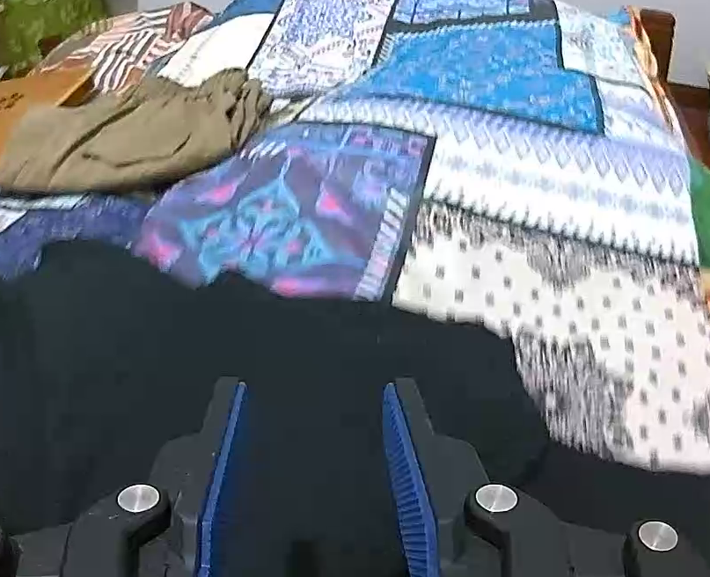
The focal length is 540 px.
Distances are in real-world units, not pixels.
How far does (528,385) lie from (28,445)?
0.861 ft

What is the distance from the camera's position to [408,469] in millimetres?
93

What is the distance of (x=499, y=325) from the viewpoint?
1.090 ft

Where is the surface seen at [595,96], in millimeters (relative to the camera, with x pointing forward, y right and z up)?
(459, 231, 178)

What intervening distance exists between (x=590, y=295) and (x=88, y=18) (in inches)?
72.59

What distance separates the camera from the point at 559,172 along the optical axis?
0.409 m

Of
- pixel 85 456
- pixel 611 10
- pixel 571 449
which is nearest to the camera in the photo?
pixel 85 456

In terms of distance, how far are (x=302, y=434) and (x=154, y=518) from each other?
0.143m

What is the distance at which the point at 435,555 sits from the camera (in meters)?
0.072

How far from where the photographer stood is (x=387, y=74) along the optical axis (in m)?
0.558

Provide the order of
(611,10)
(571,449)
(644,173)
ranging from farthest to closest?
1. (611,10)
2. (644,173)
3. (571,449)

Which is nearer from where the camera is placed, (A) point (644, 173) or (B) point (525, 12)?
(A) point (644, 173)

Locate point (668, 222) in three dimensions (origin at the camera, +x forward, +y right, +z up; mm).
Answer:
(381, 251, 50)

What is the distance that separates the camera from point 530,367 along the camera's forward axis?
1.022 ft

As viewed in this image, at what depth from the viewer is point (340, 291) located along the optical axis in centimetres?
34.1

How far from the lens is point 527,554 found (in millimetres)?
67

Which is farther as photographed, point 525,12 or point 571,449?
point 525,12

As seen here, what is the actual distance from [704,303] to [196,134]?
473mm

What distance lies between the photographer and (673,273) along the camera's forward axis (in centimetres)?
35.3

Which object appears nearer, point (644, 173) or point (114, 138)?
point (644, 173)

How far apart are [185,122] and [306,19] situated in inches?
11.11

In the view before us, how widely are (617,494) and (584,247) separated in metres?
0.194

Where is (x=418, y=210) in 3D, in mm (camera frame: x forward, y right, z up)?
(391, 46, 56)
